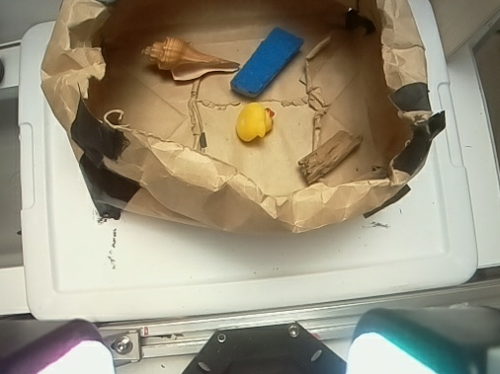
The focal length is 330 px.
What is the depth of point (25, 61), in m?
0.31
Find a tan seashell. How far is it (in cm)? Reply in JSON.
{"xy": [173, 52], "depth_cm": 27.4}
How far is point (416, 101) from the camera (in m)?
0.19
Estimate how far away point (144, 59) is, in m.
0.30
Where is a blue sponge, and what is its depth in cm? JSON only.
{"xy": [274, 52], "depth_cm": 27.9}
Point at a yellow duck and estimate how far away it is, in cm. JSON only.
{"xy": [254, 121], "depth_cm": 27.4}
